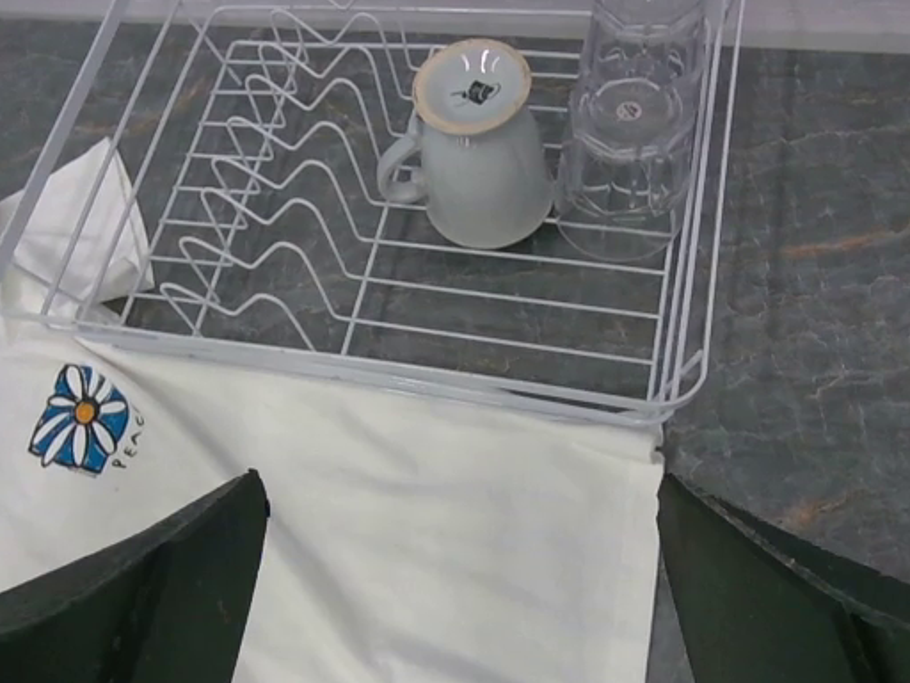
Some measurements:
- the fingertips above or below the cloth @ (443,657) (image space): above
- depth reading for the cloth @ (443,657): 397 millimeters
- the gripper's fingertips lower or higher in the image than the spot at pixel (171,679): higher
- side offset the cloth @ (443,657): 13 millimeters left
